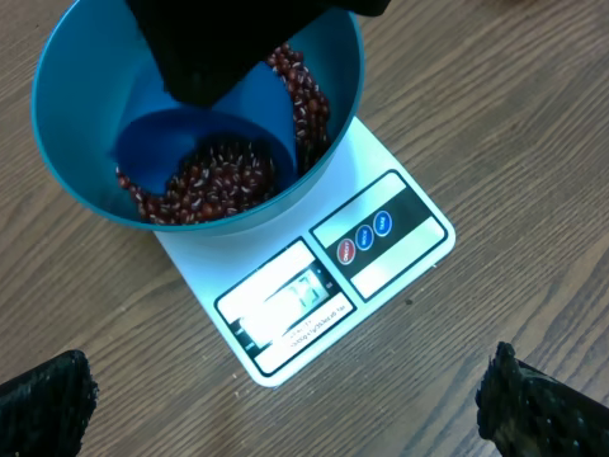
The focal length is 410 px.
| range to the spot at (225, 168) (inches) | 9.1 |
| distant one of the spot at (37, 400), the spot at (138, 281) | spot at (138, 281) |
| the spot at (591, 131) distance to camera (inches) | 11.3 |
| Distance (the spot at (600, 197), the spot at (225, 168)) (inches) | 9.6 |
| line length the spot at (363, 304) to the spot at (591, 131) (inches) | 7.9 |
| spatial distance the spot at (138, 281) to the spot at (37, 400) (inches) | 8.3 |
